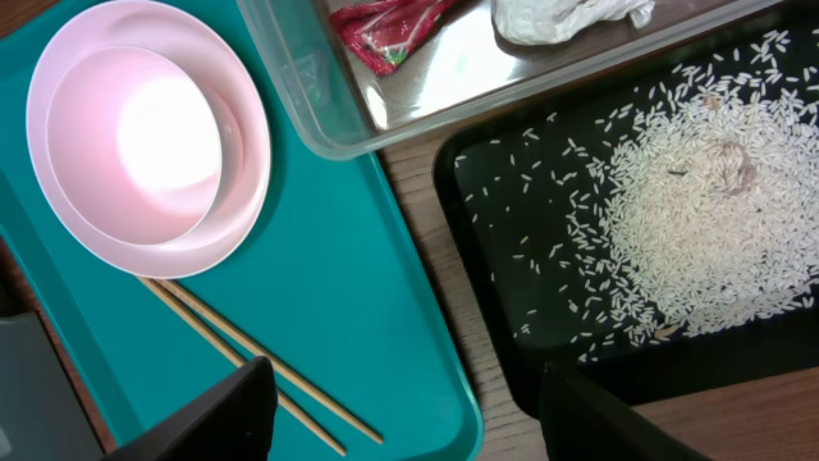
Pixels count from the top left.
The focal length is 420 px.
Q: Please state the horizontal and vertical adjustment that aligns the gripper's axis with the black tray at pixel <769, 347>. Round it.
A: right 22 centimetres, down 10 centimetres
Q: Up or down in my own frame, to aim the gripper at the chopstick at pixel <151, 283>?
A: down
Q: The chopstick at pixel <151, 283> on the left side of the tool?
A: yes
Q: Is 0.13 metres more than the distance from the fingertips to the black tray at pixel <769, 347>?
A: no
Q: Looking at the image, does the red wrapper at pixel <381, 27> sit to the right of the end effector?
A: no
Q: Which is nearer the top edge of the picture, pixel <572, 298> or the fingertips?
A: pixel <572, 298>
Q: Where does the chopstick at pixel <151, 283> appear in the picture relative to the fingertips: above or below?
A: above
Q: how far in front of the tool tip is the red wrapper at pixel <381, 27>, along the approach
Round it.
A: 20 centimetres
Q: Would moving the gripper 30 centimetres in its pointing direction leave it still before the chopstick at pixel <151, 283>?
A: no
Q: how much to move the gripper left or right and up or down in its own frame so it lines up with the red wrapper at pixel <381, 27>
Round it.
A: left 2 centimetres, up 8 centimetres
